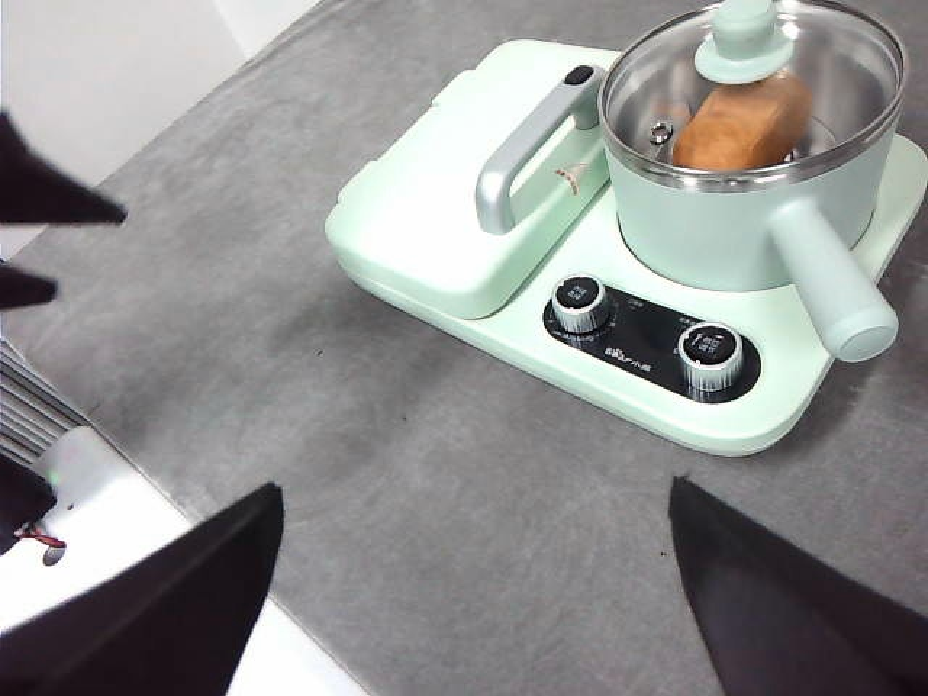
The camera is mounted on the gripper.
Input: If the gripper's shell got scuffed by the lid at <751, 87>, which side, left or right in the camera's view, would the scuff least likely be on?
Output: left
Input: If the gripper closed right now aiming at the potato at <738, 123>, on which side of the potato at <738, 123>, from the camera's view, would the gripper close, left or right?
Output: left
